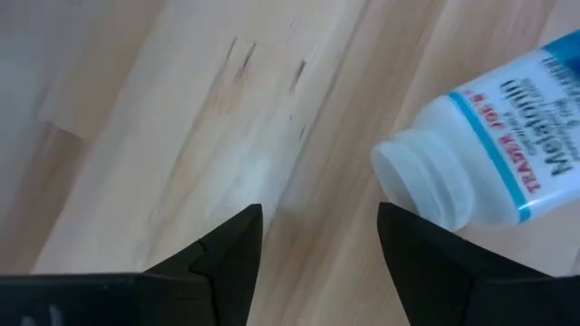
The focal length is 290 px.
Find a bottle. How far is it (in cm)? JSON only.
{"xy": [480, 167], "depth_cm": 8.9}
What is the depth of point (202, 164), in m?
0.140
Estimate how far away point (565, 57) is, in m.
0.091
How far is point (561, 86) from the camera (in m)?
0.089
